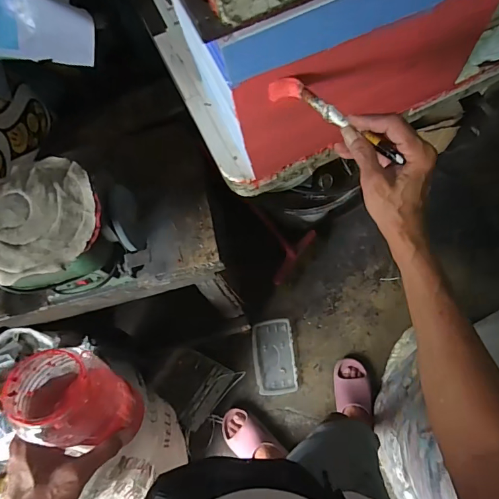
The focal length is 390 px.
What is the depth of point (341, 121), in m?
0.39
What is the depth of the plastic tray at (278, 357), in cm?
135.0
